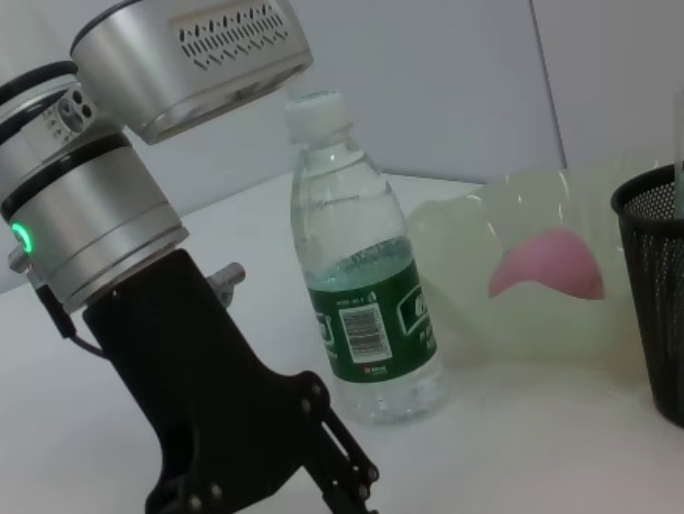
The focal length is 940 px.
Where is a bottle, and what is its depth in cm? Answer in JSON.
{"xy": [364, 285], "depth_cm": 47.8}
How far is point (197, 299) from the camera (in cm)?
35.0
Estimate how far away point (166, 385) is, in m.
0.338
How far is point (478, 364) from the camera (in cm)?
54.2
